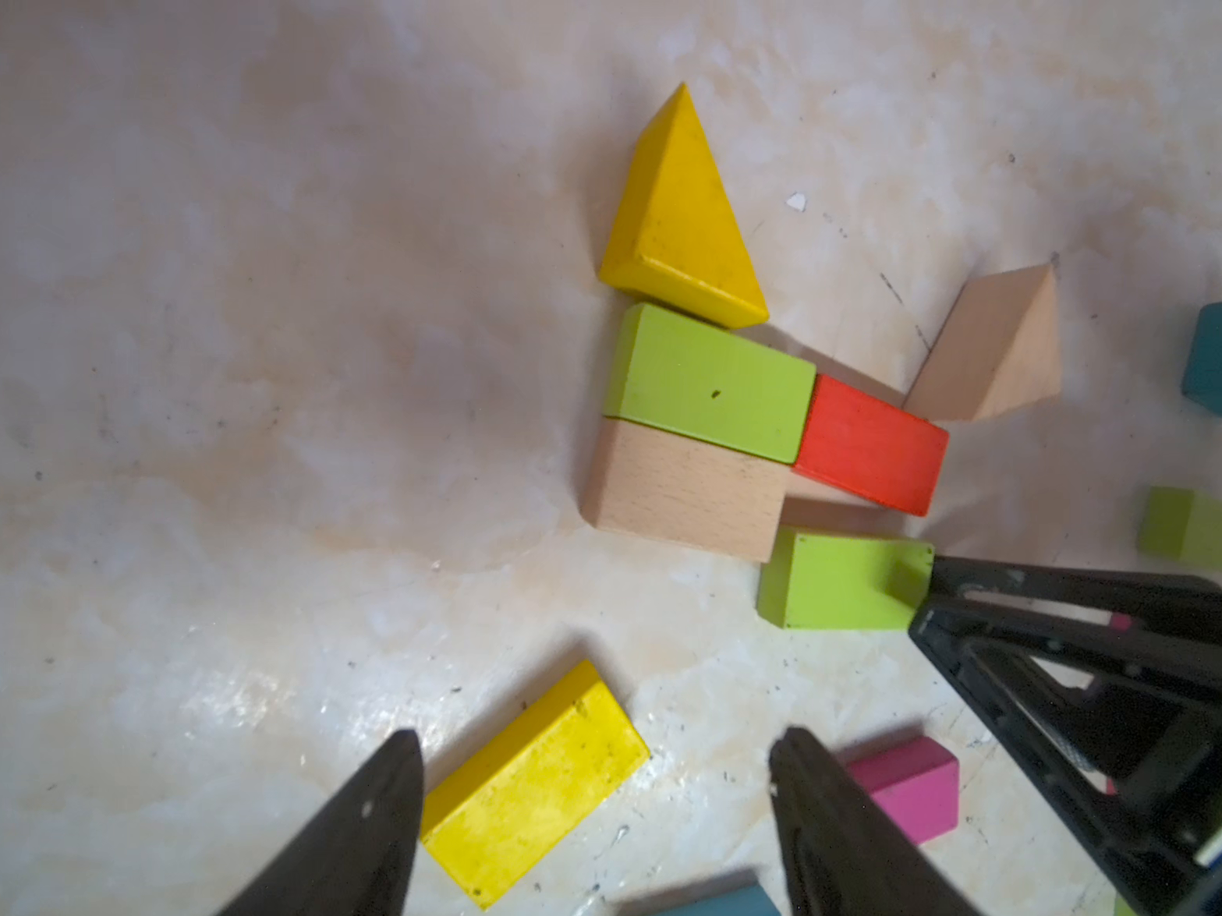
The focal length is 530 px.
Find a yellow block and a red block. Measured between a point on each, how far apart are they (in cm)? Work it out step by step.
Yellow block: pixel (539, 777), depth ≈ 14.6 cm
Red block: pixel (872, 450), depth ≈ 17.1 cm
Gap in the image plane ≈ 13.6 cm
Depth gap = 17.1 − 14.6 = 2.5 cm
Total distance = √(gap in the image plane² + depth gap²) = √(13.6² + 2.5²) = 13.8 cm
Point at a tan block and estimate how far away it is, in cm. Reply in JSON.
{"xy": [674, 489], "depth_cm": 15.0}
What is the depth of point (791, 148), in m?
0.168
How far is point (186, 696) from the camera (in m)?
0.129
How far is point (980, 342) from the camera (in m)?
0.179
